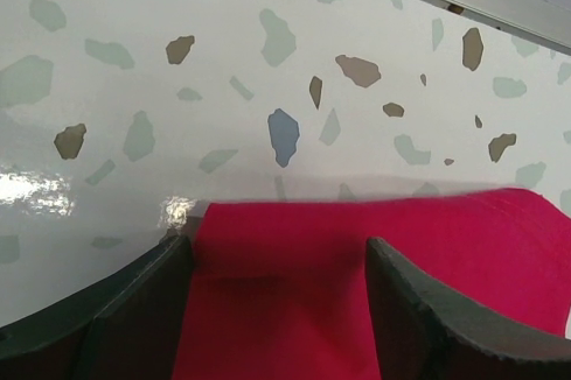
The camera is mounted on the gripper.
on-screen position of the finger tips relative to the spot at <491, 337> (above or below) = above
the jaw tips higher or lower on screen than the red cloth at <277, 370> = higher
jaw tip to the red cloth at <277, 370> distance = 49 mm
